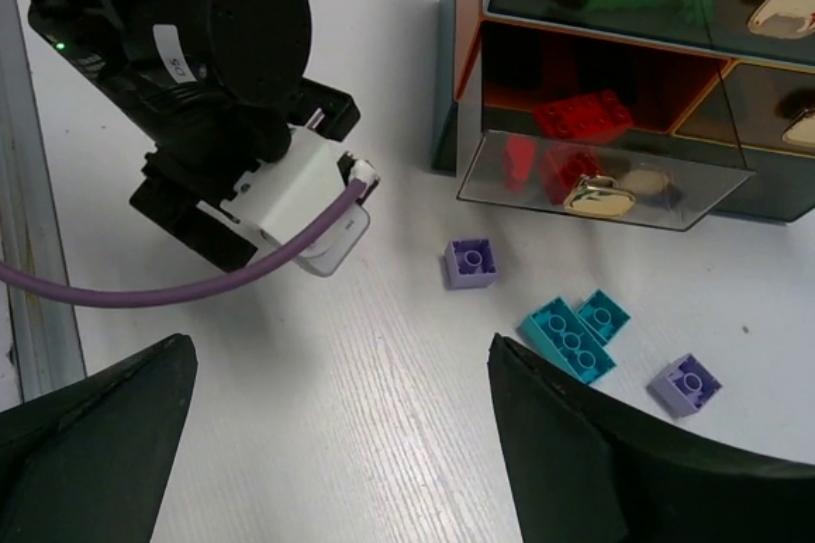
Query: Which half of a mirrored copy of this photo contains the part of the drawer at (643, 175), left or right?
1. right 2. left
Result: 2.
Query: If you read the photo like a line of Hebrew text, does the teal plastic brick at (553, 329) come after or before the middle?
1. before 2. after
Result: 1.
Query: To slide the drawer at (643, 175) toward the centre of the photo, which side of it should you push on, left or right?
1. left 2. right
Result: 2.
